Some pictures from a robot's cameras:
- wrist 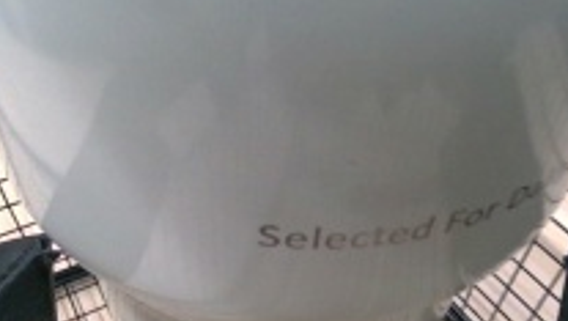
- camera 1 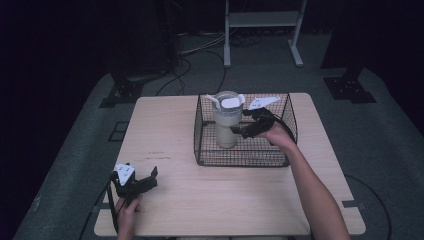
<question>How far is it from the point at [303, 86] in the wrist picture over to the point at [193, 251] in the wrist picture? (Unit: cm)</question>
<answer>2.6cm</answer>
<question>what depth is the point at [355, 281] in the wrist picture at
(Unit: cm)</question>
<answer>7.0cm</answer>
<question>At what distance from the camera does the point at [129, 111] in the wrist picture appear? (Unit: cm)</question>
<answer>5.7cm</answer>
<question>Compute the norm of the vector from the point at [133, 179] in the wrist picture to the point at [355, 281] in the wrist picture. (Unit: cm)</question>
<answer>2.8cm</answer>
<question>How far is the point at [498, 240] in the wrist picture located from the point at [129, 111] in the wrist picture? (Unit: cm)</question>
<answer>4.8cm</answer>
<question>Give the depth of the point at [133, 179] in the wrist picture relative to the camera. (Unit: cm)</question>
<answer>6.3cm</answer>
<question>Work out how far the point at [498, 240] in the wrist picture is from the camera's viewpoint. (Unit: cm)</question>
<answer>7.5cm</answer>
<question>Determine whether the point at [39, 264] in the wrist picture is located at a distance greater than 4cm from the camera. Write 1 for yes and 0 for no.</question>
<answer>1</answer>
